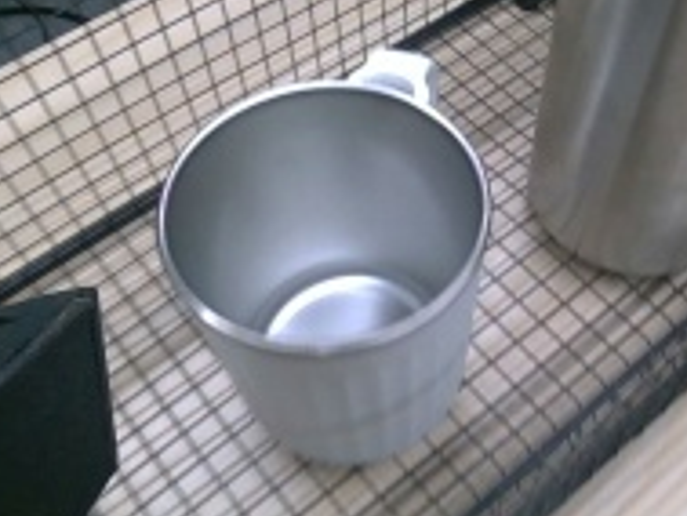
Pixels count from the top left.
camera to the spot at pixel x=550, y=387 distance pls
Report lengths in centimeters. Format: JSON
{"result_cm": 28.9}
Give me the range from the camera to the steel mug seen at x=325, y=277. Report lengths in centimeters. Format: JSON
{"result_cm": 31.3}
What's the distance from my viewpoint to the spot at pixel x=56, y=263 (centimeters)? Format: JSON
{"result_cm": 33.7}
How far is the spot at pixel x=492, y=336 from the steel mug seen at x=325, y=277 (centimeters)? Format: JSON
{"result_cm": 6.9}
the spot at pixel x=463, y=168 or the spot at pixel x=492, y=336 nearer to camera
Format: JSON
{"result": "spot at pixel x=463, y=168"}
